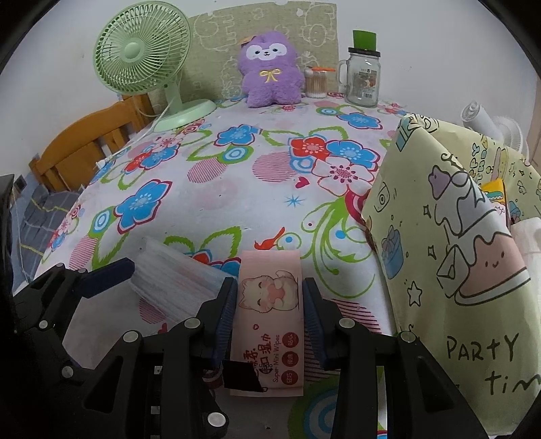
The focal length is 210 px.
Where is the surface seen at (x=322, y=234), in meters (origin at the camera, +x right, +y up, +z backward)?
(0.043, -0.002, -0.162)

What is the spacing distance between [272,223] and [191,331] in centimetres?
11.8

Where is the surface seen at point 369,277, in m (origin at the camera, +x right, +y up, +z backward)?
(0.071, -0.033, -0.133)

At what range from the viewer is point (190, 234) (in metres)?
0.178

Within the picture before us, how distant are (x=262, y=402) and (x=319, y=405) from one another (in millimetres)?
33

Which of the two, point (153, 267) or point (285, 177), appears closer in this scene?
point (153, 267)

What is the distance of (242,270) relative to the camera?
0.425 ft

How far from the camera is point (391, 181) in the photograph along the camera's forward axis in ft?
0.337

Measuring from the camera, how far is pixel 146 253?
0.166 meters

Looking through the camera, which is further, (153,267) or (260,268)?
(153,267)

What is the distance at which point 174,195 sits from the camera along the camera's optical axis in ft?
0.719

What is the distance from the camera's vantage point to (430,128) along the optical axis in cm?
8.0

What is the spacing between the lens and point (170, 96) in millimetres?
375

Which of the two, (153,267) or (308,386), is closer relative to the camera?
(308,386)

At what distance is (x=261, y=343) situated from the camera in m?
0.101

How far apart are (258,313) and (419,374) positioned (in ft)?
0.288

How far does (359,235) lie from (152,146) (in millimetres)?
392

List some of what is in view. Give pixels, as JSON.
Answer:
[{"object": "white roll", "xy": [527, 240]}, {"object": "yellow party-print fabric bag", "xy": [450, 257]}]
